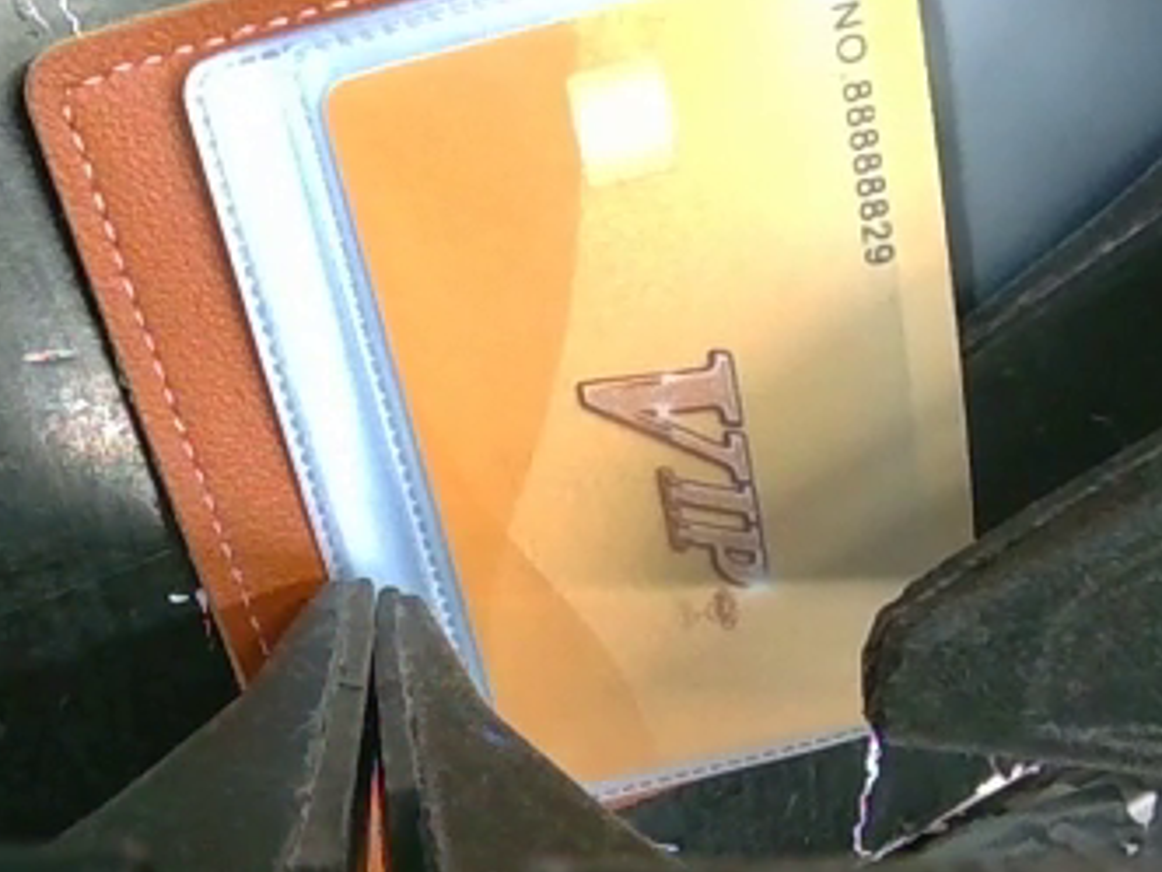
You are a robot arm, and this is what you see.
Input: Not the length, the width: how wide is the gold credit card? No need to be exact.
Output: 54 millimetres
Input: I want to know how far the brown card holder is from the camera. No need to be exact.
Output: 128 millimetres
